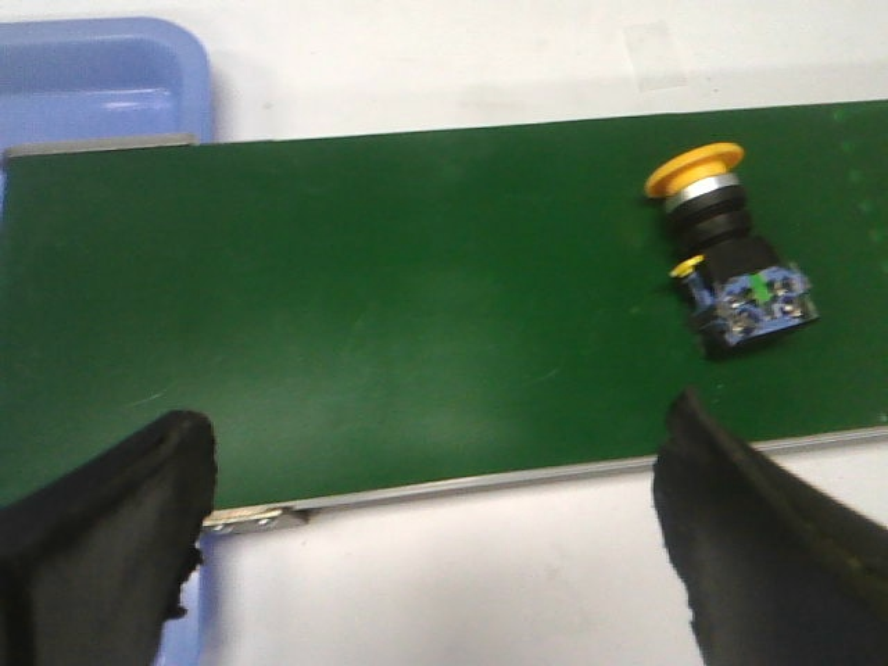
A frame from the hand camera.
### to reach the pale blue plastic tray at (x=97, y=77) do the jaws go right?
No

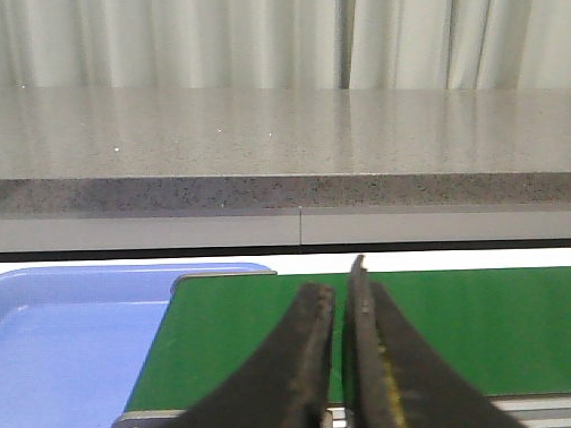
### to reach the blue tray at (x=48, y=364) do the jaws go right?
No

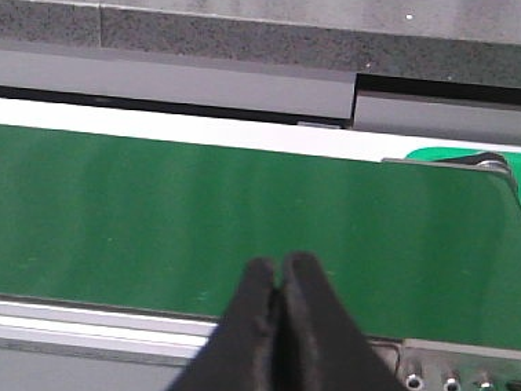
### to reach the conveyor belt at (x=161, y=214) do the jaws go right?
No

